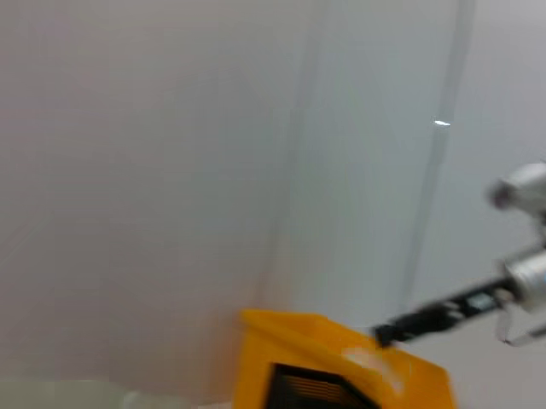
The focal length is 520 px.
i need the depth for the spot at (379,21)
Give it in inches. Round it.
Somewhere near 28 in.

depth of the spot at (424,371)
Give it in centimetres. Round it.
Depth: 56 cm.

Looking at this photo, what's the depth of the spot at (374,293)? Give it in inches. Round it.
The depth is 34 in.

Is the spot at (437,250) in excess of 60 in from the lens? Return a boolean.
False

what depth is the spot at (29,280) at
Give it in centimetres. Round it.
42 cm or so.

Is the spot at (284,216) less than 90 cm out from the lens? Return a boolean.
True

